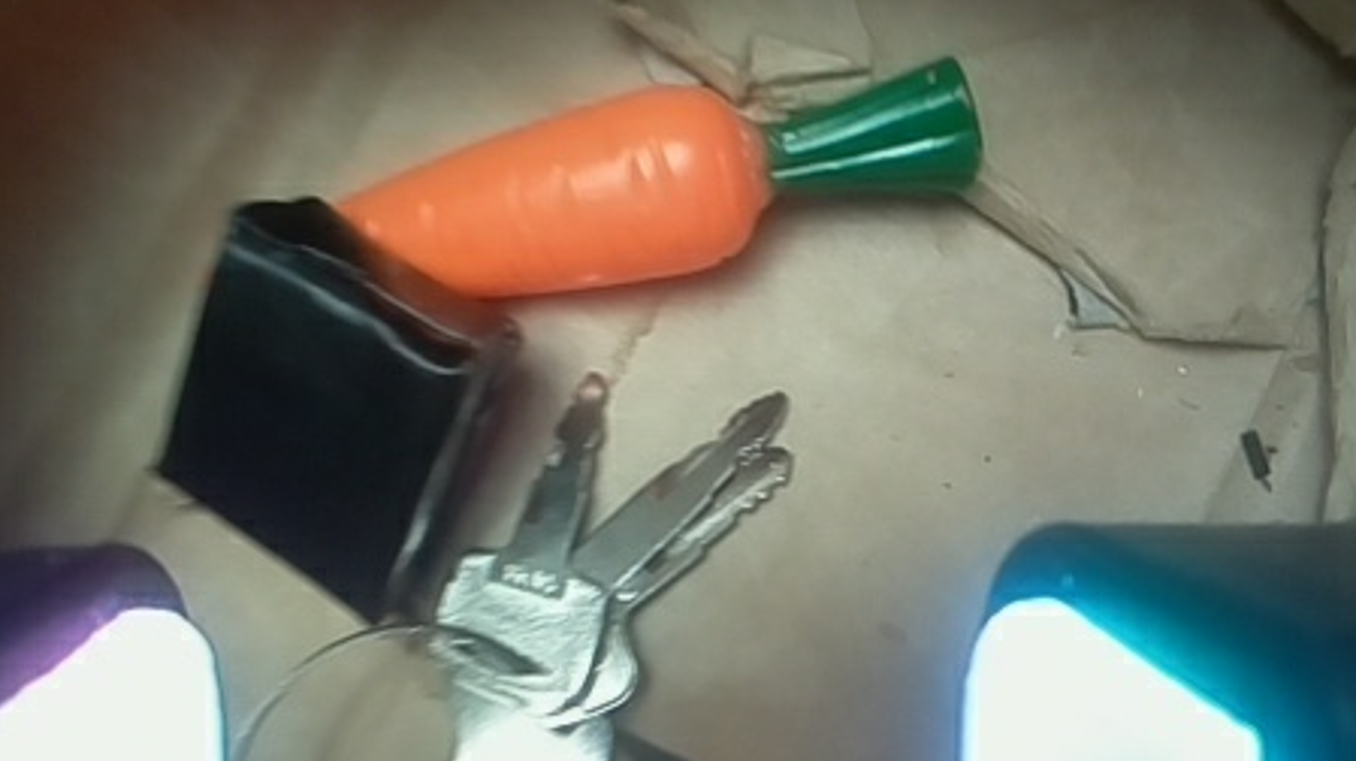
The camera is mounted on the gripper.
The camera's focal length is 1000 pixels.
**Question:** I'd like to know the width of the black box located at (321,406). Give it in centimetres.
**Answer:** about 5.0 cm

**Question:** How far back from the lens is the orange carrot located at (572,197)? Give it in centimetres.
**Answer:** about 15.1 cm

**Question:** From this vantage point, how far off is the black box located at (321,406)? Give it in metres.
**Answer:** about 0.144 m

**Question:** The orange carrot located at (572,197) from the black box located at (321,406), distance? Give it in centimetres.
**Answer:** about 4.8 cm

